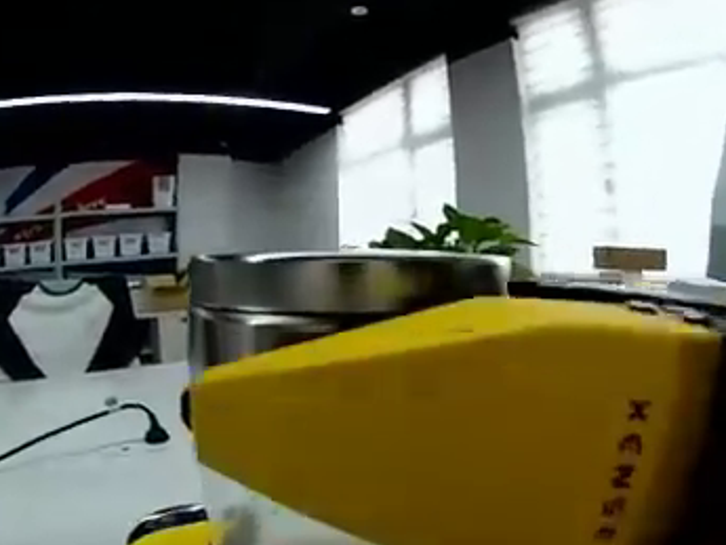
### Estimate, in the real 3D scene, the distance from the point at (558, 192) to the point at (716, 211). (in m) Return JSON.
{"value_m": 2.56}

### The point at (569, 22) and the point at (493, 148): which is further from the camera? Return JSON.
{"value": "point at (493, 148)"}

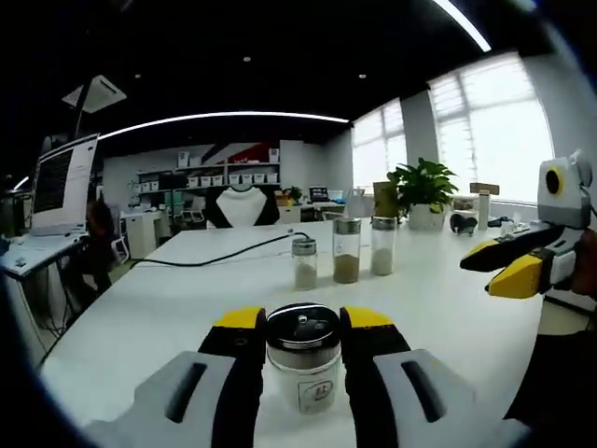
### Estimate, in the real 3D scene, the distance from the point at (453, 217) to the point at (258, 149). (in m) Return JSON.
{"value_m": 4.96}

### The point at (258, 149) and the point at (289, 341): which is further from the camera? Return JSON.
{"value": "point at (258, 149)"}

